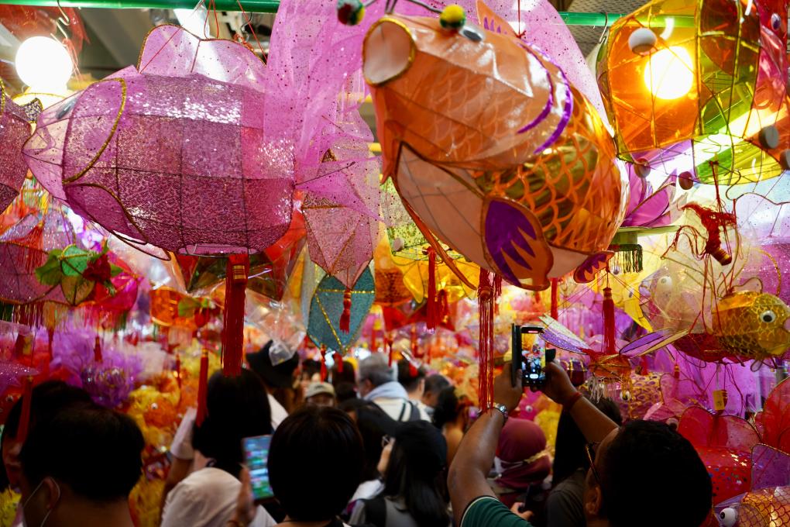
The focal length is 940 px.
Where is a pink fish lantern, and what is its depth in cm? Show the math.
Pixel: (172, 151)
Edge pixels: (37, 127), (293, 170)
Size in the image = sqrt((293 - 37)^2 + (170 - 127)^2) = 260 px
Real size ≈ 41.3 cm
Distance from the camera = focal length * real size / size in the image = 940 * 41.3 / 260 = 149.3 cm
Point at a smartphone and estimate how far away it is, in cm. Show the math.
Pixel: (259, 464)
Edge pixels: (254, 436), (262, 498)
Size in the image = sqrt((262 - 254)^2 + (498 - 436)^2) = 63 px
Real size ≈ 15.0 cm
Distance from the camera = focal length * real size / size in the image = 940 * 15.0 / 63 = 223.8 cm
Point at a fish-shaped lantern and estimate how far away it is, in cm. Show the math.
Pixel: (492, 149)
Edge pixels: (377, 22), (599, 266)
Size in the image = sqrt((599 - 377)^2 + (266 - 22)^2) = 330 px
Real size ≈ 45.0 cm
Distance from the camera = focal length * real size / size in the image = 940 * 45.0 / 330 = 128.2 cm
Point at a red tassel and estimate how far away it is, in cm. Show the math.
Pixel: (486, 338)
Edge pixels: (485, 270), (485, 408)
Size in the image = 408 - 270 = 138 px
Real size ≈ 23.4 cm
Distance from the camera = focal length * real size / size in the image = 940 * 23.4 / 138 = 159.4 cm
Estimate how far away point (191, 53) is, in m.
1.612
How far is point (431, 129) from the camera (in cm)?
126.6
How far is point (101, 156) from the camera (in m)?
1.462
